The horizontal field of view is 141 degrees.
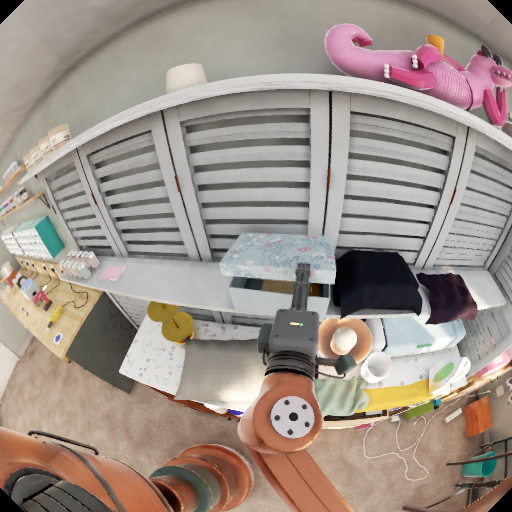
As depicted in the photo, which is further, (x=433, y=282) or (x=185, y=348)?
(x=185, y=348)

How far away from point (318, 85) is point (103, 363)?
5.906 ft

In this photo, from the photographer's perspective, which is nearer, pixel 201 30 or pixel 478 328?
pixel 201 30

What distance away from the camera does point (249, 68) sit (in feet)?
1.162

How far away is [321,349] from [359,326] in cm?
17.9

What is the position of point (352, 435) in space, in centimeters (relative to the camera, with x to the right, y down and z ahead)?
(66.9, 124.4, 94.8)

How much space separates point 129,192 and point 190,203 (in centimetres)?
24.0

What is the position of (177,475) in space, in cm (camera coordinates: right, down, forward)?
(-32.6, 91.1, 46.7)

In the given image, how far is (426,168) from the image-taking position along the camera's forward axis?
1.374 ft

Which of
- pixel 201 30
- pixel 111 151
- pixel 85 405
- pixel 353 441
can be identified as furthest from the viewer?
pixel 85 405

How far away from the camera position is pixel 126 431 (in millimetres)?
998

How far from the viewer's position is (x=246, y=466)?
0.787m

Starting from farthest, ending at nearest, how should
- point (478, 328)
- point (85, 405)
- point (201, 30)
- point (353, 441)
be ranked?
point (85, 405)
point (353, 441)
point (478, 328)
point (201, 30)

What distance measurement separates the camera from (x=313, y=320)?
24.8cm

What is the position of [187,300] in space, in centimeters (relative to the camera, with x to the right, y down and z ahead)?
(-20.3, 13.2, 58.5)

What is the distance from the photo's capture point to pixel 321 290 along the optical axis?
567 millimetres

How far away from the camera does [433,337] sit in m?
0.597

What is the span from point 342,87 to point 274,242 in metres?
0.381

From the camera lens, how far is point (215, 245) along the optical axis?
0.674m

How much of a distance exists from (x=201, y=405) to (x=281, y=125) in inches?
48.55

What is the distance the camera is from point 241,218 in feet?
1.927

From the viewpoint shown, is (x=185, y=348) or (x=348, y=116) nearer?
(x=348, y=116)

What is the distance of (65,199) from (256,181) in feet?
3.178
